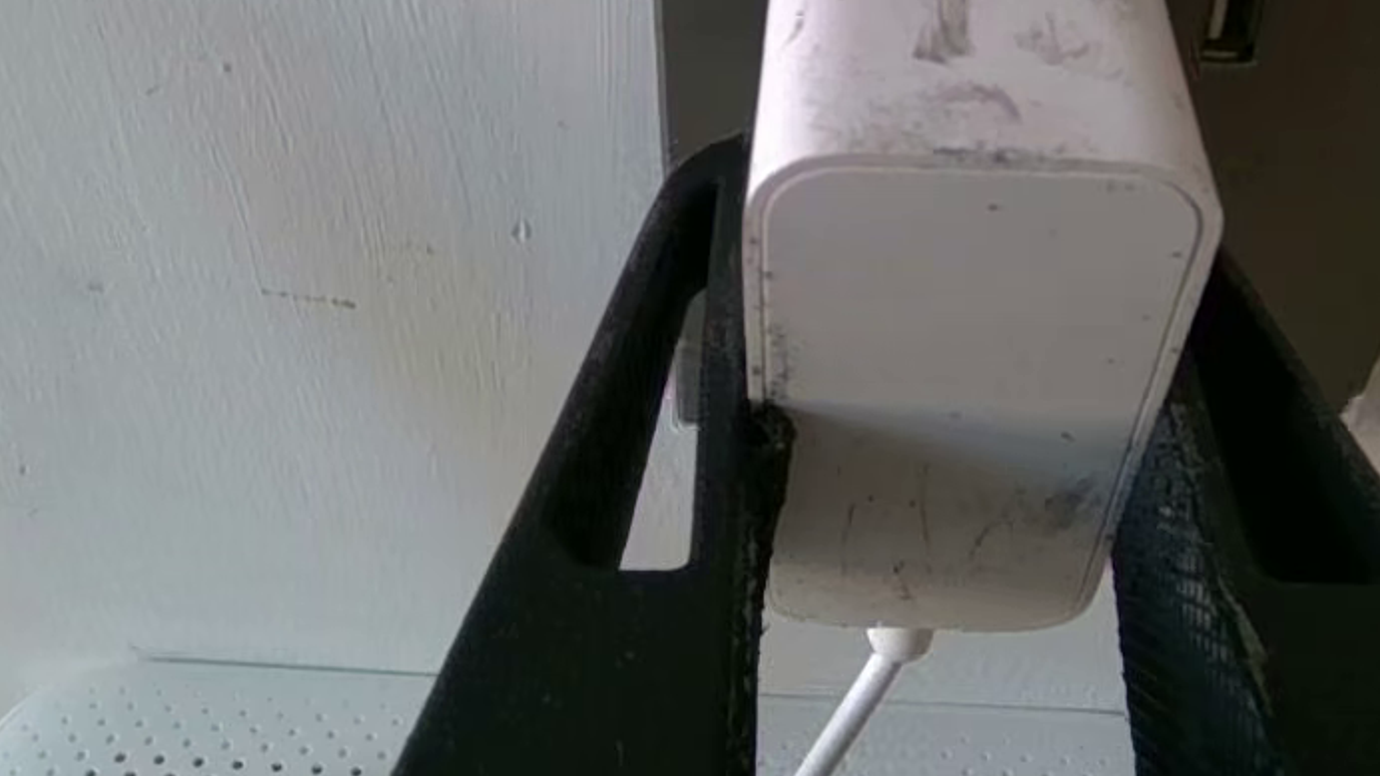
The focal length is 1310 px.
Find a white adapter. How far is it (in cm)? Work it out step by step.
Position in the image: (978, 200)
Edges: (747, 205), (1220, 220)
Apparent span = √((1220 - 747)² + (220 - 205)²) = 473 px
Real span ≈ 3.3 cm
Distance = focal length × real span / apparent span = 1310 × 3.3 / 473 = 9.1 cm
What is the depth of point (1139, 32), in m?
0.098
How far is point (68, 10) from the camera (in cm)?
16.1
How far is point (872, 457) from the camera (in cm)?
10.7
